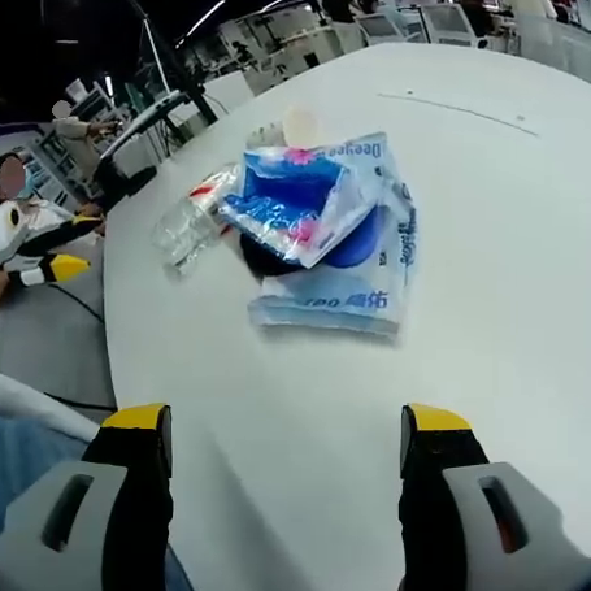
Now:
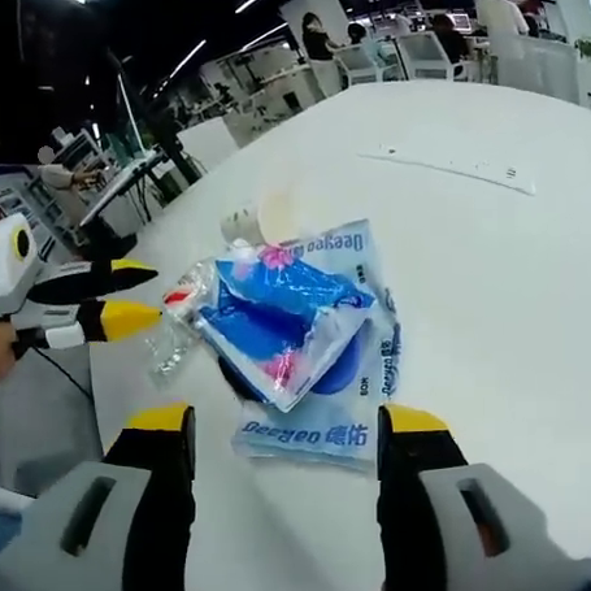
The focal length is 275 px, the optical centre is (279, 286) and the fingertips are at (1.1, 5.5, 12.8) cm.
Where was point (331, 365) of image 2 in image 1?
[353, 229]
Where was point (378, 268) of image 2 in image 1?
[395, 170]
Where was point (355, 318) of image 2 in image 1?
[376, 193]
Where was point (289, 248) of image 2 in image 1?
[311, 153]
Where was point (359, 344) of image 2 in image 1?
[376, 225]
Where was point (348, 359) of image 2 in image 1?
[367, 233]
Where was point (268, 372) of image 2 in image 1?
[290, 235]
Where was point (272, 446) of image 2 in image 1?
[290, 307]
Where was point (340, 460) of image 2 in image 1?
[360, 323]
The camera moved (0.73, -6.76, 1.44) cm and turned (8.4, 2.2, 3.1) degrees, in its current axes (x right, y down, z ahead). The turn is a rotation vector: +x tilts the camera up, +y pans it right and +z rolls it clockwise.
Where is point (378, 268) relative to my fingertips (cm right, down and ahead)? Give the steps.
In image 1: (395, 170)
Lens distortion: too large to triangulate
Estimated depth ≈ 23.6 cm
Right of the camera ≈ 8.9 cm
Down from the camera ≈ -1.6 cm
From the fingertips = (right, down, depth) - fingertips = (8.9, -1.6, 23.6) - (1.1, 5.5, 12.8) = (7.8, -7.1, 10.8) cm
Between the fingers? no
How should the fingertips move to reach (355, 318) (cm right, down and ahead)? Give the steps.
In image 1: (376, 193)
Lens distortion: too large to triangulate
Estimated depth ≈ 17.3 cm
Right of the camera = (x - centre x) × depth / focal length = (355 - 279) × 17.3 / 275 = 4.8 cm
Down from the camera = (y - centre y) × depth / focal length = (318 - 286) × 17.3 / 275 = 2.0 cm
From the fingertips = (right, down, depth) - fingertips = (4.8, 2.0, 17.3) - (1.1, 5.5, 12.8) = (3.7, -3.5, 4.5) cm
Between the fingers? no
